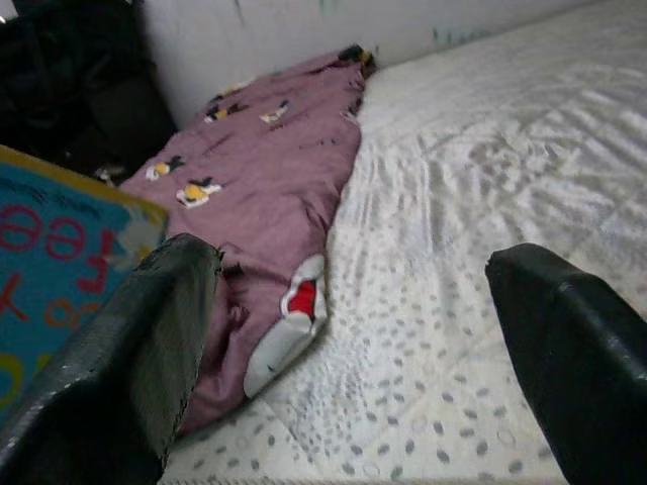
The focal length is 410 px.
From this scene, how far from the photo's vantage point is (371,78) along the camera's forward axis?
1.309m

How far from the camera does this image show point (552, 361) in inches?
3.00

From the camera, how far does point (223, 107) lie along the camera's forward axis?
4.491 feet

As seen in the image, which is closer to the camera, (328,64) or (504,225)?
(504,225)

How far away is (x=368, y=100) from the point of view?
1.063 meters

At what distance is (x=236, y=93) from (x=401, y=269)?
120.0cm

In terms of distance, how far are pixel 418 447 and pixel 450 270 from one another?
0.566ft

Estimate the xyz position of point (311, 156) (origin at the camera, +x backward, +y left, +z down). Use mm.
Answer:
(-728, 20, -147)

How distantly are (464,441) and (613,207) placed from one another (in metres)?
0.277

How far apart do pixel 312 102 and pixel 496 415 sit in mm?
951

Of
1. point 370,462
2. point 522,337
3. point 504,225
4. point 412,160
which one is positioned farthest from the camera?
point 412,160

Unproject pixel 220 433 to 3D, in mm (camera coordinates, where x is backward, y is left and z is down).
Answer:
(-305, 76, 144)

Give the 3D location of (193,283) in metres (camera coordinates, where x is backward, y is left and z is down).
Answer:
(-0.085, 0.027, 0.009)

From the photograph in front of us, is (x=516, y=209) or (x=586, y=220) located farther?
(x=516, y=209)

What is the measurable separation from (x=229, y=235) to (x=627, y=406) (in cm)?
50.8

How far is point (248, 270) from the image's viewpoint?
1.381 feet

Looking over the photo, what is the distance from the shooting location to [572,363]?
70mm

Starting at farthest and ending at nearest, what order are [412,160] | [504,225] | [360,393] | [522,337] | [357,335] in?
[412,160]
[504,225]
[357,335]
[360,393]
[522,337]

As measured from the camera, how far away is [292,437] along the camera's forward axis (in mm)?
285

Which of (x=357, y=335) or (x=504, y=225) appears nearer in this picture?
(x=357, y=335)

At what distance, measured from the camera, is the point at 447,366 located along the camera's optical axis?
0.291m

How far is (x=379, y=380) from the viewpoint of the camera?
0.985ft

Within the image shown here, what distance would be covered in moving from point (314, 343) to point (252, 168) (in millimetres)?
511
